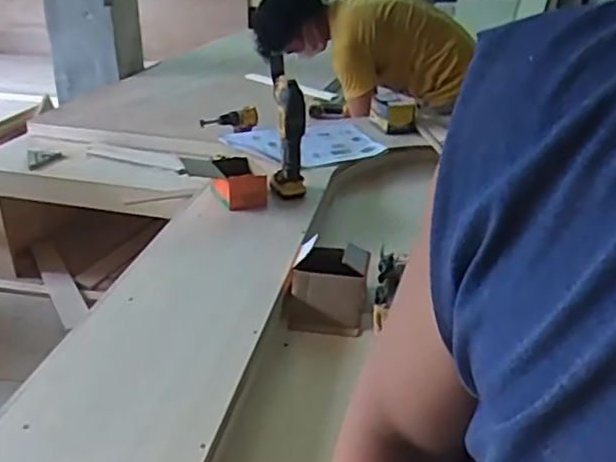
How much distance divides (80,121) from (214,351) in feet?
6.096

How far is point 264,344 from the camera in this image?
1.014 meters

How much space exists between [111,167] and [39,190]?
0.909 feet

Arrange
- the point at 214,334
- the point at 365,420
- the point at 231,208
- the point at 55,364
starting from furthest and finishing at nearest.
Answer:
the point at 231,208
the point at 214,334
the point at 55,364
the point at 365,420

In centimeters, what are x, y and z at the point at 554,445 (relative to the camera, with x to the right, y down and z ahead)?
(9.3, 8.1, 24.1)

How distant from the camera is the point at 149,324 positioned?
3.361 feet

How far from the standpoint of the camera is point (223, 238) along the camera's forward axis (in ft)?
4.257

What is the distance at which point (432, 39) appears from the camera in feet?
6.912

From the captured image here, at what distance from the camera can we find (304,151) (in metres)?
1.649

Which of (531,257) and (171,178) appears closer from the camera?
(531,257)

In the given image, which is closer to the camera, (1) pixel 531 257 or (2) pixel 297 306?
(1) pixel 531 257

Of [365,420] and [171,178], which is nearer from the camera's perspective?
[365,420]

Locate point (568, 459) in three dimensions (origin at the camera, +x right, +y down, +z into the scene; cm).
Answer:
(9.7, 8.5, 23.7)

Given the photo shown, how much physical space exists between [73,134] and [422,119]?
142.9 cm

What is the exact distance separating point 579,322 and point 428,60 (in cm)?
200.5

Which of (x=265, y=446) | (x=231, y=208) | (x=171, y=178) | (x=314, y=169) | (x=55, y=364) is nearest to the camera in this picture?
(x=265, y=446)

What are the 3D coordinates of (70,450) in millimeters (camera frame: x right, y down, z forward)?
(-300, 278, 787)

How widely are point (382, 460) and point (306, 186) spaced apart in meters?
1.094

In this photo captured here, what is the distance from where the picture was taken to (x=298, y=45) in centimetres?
220.9

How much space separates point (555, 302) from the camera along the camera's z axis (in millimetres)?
233

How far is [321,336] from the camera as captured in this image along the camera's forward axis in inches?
41.62

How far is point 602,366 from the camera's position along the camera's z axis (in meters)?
0.215

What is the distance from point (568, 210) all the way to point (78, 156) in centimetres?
242.7
